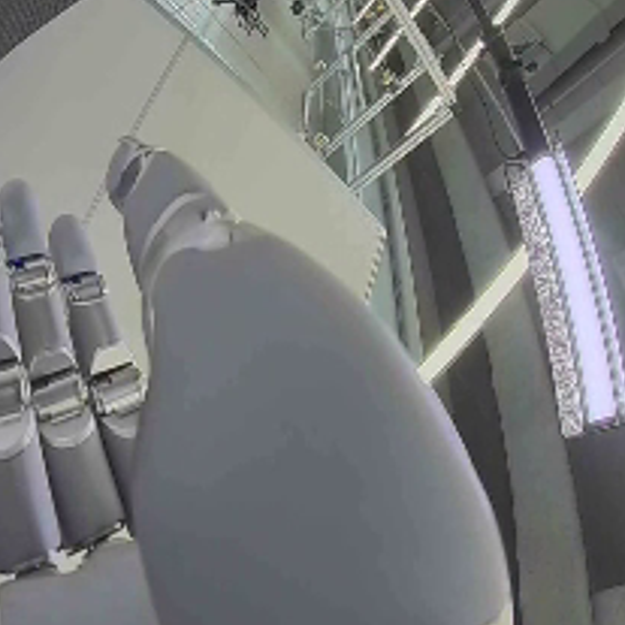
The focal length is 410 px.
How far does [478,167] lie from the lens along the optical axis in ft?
7.797

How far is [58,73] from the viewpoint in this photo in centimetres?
77.4

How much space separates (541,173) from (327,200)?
728mm

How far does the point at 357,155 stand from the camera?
246.8cm

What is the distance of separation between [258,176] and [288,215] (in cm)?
13.2

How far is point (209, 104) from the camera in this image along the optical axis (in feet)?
3.364

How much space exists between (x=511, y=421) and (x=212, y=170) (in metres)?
1.620

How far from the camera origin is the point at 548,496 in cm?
161.1

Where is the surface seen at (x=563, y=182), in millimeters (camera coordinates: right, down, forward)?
(431, -164, 626)

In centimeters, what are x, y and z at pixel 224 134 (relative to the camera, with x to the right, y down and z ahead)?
(-23.0, -39.3, 105.5)

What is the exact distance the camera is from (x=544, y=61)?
2251mm

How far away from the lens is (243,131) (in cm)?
108.9

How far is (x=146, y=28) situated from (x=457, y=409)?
191.5 centimetres

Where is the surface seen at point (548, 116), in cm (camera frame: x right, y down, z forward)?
(143.0, -87.4, 214.7)

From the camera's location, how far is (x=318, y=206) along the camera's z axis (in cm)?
125.7

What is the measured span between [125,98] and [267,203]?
45.8 cm

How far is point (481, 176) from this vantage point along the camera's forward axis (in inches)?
92.31

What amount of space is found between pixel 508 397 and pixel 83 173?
191.6 cm
